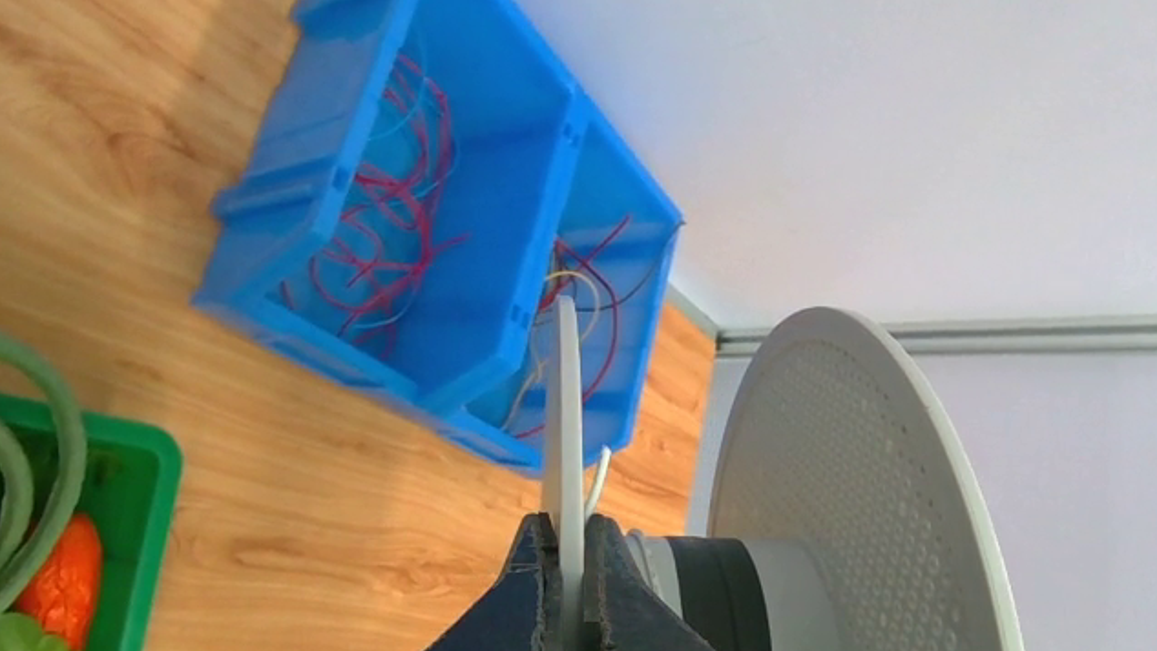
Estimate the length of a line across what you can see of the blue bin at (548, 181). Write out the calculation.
Physical span ~ 31.3 cm
Edges: (262, 128), (662, 293)
Span in the image = sqrt((662 - 262)**2 + (293 - 128)**2) = 433 px
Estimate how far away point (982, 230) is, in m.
0.67
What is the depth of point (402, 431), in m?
0.56
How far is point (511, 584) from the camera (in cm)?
10.6
